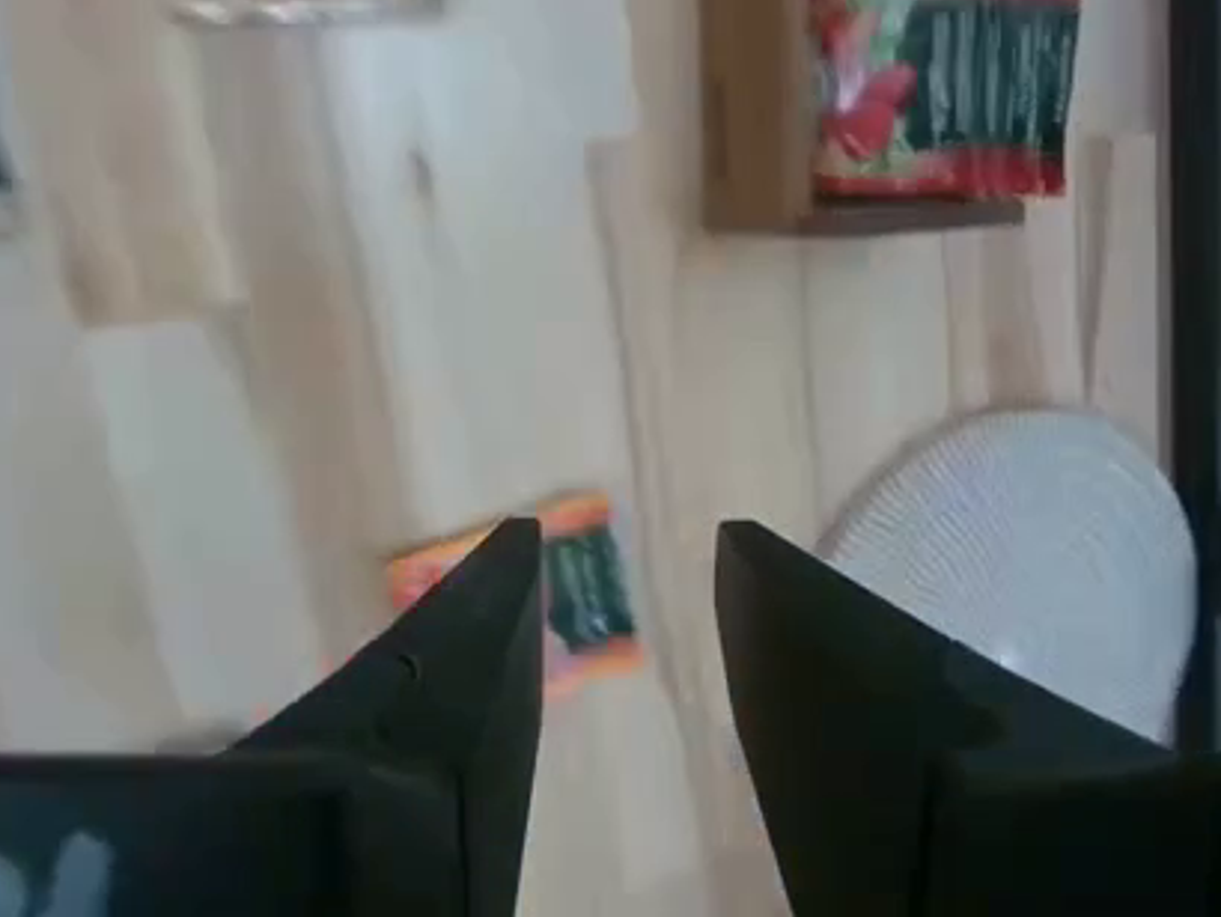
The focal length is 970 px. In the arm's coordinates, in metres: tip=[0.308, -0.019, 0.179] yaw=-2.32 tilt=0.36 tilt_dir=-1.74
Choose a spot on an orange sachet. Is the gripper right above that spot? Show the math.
Orange sachet: at (588, 588)
Spot straight below the gripper: (379, 345)
Gap right in the picture ≈ 0.068 m
Gap up in the picture ≈ -0.085 m
Picture right, in the arm's axes = (cos(yaw), sin(yaw)) = (cos(-2.32), sin(-2.32)) = (-0.681, -0.732)
Picture up, in the arm's axes = (-sin(yaw), cos(yaw)) = (0.732, -0.681)
Move = gap right × picture right + gap up × picture up = 0.068 × (-0.681, -0.732) + (-0.085) × (0.732, -0.681) = (-0.109, 0.008) m
Target = tip + move = (0.308, -0.019) + (-0.109, 0.008) = (0.199, -0.011) m
Distance to move = √((-0.109)² + 0.008²) = 0.109 m
Lined up (within 0.02 m)? 0.109 ≥ 0.02, so no
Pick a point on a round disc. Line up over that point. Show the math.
Round disc: at (1014, 531)
Spot straight below the gripper: (379, 345)
Gap right in the picture ≈ 0.247 m
Gap up in the picture ≈ -0.080 m
Picture right, in the arm's axes = (cos(yaw), sin(yaw)) = (cos(-2.32), sin(-2.32)) = (-0.681, -0.732)
Picture up, in the arm's axes = (-sin(yaw), cos(yaw)) = (0.732, -0.681)
Move = gap right × picture right + gap up × picture up = 0.247 × (-0.681, -0.732) + (-0.080) × (0.732, -0.681) = (-0.227, -0.126) m
Target = tip + move = (0.308, -0.019) + (-0.227, -0.126) = (0.081, -0.145) m
Distance to move = √((-0.227)² + (-0.126)²) = 0.260 m
Lined up already (within 0.02 m)? 0.260 ≥ 0.02, so no
